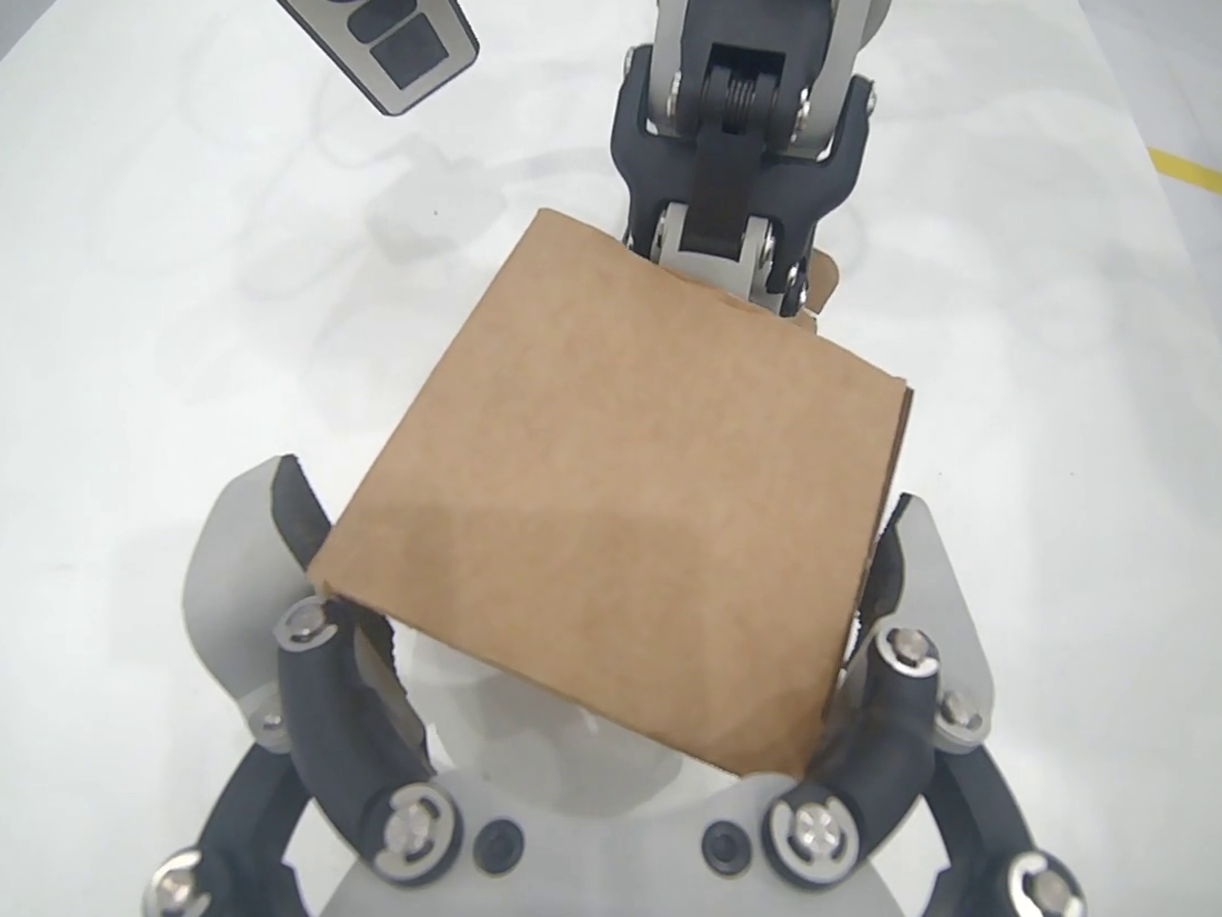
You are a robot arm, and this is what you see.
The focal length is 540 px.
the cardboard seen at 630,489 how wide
~86 millimetres
